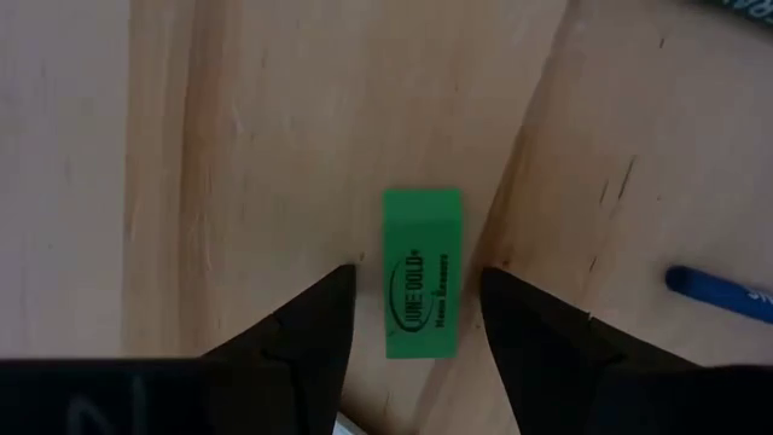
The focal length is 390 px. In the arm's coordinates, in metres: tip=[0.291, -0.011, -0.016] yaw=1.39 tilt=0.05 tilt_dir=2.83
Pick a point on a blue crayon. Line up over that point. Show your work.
Blue crayon: pixel (719, 296)
Where the gripper would land: (425, 289)
Offset right in the picture ≈ 0.082 m
Offset up in the picture ≈ -0.002 m
Picture right, in the arm's axes = (cos(yaw), sin(yaw)) = (cos(1.39), sin(1.39)) = (0.180, 0.984)
Picture up, in the arm's axes = (-sin(yaw), cos(yaw)) = (-0.984, 0.180)
Move = offset right * picture right + offset up * picture up = 0.082 * (0.180, 0.984) + (-0.002) * (-0.984, 0.180) = (0.017, 0.080) m
Target = tip + move = (0.291, -0.011) + (0.017, 0.080) = (0.308, 0.069) m
Distance to move = sqrt(0.017^2 + 0.080^2) = 0.082 m
Already lined up (within 0.02 m)? 0.082 >= 0.02, so no
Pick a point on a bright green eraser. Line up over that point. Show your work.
Bright green eraser: pixel (422, 272)
Where the gripper would land: (425, 289)
Offset right in the picture ≈ -0.002 m
Offset up in the picture ≈ 0.009 m
Picture right, in the arm's axes = (cos(yaw), sin(yaw)) = (cos(1.39), sin(1.39)) = (0.180, 0.984)
Picture up, in the arm's axes = (-sin(yaw), cos(yaw)) = (-0.984, 0.180)
Move = offset right * picture right + offset up * picture up = -0.002 * (0.180, 0.984) + 0.009 * (-0.984, 0.180) = (-0.009, 0.000) m
Target = tip + move = (0.291, -0.011) + (-0.009, 0.000) = (0.282, -0.011) m
Distance to move = sqrt((-0.009)^2 + 0.000^2) = 0.009 m
Already lined up (within 0.02 m)? 0.009 < 0.02, so yes
